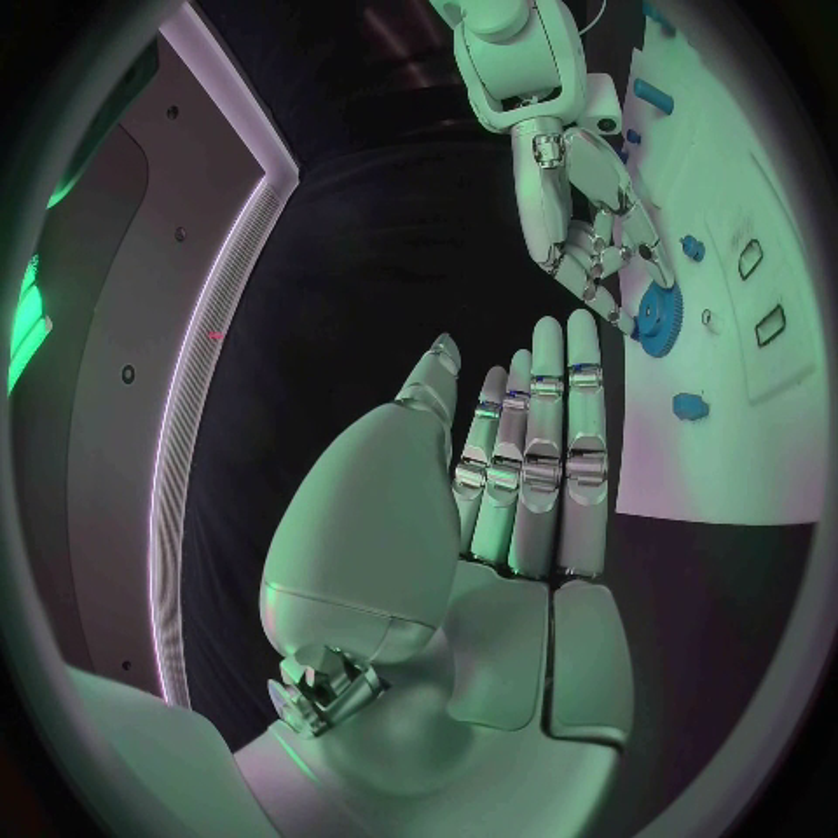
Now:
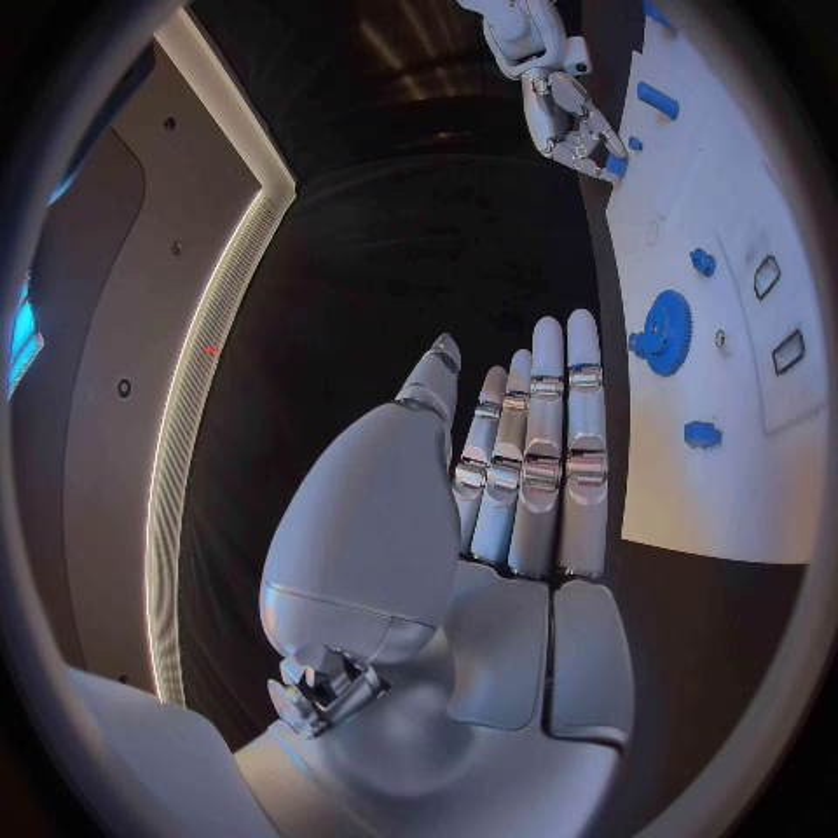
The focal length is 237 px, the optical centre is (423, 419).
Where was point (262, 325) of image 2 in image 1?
[266, 311]
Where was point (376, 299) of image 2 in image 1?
[379, 285]
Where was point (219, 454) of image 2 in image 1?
[222, 439]
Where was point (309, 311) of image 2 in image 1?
[313, 297]
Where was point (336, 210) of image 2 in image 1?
[339, 197]
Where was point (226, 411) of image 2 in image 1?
[229, 396]
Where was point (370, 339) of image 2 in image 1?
[374, 324]
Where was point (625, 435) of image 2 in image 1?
[620, 414]
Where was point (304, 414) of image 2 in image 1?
[308, 398]
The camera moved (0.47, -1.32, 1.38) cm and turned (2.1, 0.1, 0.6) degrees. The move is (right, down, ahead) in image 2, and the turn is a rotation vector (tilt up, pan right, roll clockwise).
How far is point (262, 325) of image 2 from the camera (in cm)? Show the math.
Same point in image 1: (266, 311)
Lens distortion: too large to triangulate
Depth by eye ≈ 88.9 cm
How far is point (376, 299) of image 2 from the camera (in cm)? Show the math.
Same point in image 1: (379, 285)
Lens distortion: too large to triangulate
Depth by eye ≈ 76.2 cm
